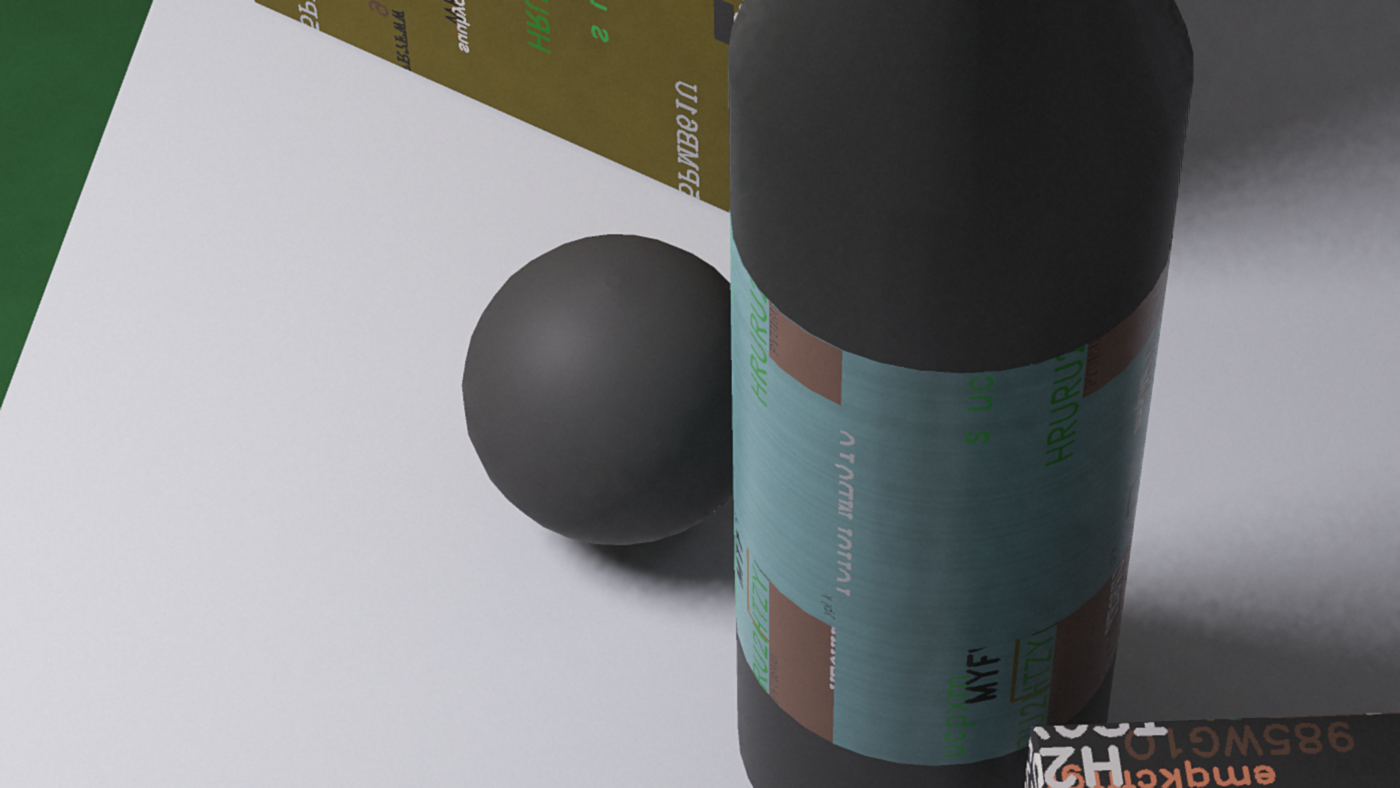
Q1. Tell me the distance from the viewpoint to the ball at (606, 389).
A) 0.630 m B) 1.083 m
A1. A) 0.630 m

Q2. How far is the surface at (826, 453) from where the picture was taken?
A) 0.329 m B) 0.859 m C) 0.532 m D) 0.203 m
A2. C) 0.532 m

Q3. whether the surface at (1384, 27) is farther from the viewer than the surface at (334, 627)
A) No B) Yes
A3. B) Yes

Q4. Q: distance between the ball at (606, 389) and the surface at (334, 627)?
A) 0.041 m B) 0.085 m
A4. B) 0.085 m

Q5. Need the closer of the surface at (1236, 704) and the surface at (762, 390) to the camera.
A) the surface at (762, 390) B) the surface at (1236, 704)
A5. A) the surface at (762, 390)

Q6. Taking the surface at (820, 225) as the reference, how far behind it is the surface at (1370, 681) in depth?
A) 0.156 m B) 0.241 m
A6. A) 0.156 m

